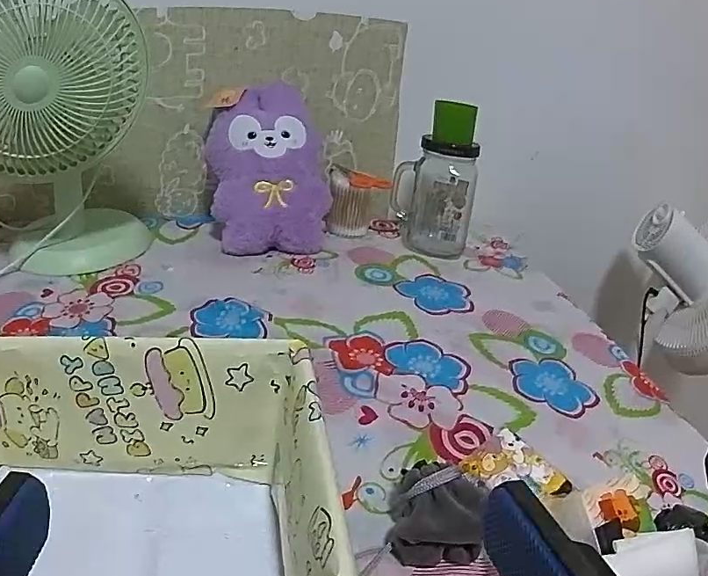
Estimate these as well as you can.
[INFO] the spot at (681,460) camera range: 37 cm
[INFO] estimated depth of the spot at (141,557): 23 cm
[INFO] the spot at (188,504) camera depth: 27 cm
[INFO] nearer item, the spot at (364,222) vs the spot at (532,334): the spot at (532,334)
